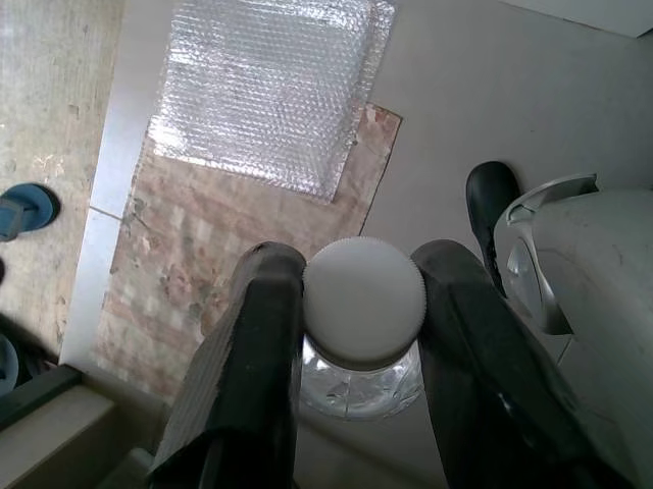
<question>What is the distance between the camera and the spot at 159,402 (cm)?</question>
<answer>79.7cm</answer>
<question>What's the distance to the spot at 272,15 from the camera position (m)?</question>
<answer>0.585m</answer>
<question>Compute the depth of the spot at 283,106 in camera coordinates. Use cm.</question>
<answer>61.2cm</answer>
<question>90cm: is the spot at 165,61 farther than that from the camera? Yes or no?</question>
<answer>No</answer>
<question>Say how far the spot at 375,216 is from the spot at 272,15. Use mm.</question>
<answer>325mm</answer>
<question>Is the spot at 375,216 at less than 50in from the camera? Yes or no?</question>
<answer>Yes</answer>
